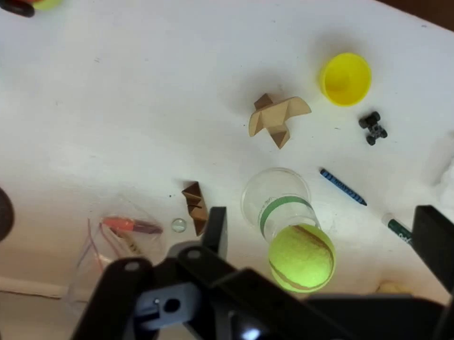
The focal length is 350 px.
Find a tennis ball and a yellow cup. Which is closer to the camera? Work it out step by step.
Tennis ball: pixel (301, 254), depth ≈ 30.5 cm
Yellow cup: pixel (345, 76), depth ≈ 41.5 cm
Compare the depths: 30.5 < 41.5
Closer to the camera: tennis ball
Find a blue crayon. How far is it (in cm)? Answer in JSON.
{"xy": [324, 173], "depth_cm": 45.1}
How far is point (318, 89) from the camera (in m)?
0.423
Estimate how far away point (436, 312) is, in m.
0.089
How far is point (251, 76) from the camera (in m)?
0.405
